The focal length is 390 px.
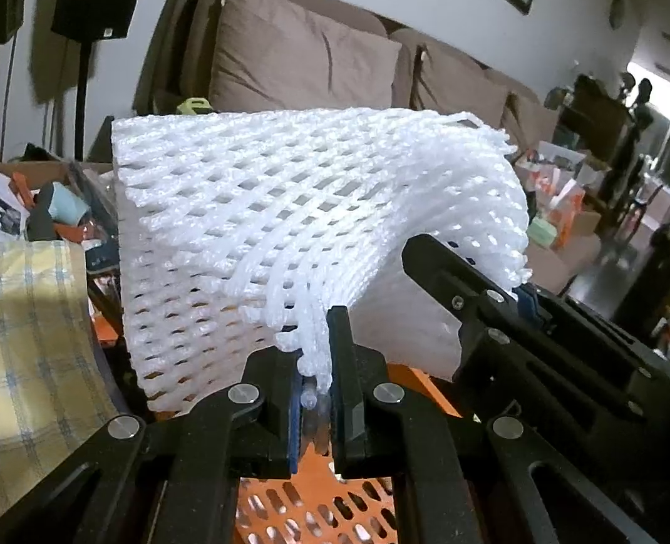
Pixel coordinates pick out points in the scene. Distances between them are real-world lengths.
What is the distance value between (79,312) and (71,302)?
0.041ft

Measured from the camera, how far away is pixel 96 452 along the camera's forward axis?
2.32 inches

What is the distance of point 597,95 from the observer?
85.35 inches

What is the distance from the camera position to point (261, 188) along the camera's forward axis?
122 mm

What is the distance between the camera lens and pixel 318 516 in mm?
291

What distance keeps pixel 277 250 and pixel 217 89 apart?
74.0 cm

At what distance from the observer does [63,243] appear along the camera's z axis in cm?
29.1

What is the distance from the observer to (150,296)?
0.125 meters

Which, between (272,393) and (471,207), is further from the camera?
(471,207)

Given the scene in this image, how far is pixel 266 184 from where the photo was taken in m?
0.123

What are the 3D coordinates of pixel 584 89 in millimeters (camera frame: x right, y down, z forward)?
(1866, -1247, 2171)

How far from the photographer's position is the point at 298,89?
0.802 metres

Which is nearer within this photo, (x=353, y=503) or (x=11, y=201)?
(x=353, y=503)

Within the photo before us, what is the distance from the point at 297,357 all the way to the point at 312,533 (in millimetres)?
272

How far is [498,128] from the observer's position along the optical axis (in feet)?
4.509

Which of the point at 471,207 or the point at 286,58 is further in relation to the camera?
the point at 286,58

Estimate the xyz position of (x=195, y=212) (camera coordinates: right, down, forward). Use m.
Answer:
(-0.042, -0.017, 0.110)

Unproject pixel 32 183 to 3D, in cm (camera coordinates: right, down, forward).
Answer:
(-54.9, -14.1, 53.1)

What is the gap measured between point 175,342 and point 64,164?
0.676m

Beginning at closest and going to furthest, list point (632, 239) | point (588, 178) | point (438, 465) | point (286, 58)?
point (438, 465), point (286, 58), point (588, 178), point (632, 239)

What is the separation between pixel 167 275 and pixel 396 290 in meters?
0.090

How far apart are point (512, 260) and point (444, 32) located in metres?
1.551

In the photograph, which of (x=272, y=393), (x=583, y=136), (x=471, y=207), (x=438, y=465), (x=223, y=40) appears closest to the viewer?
(x=438, y=465)
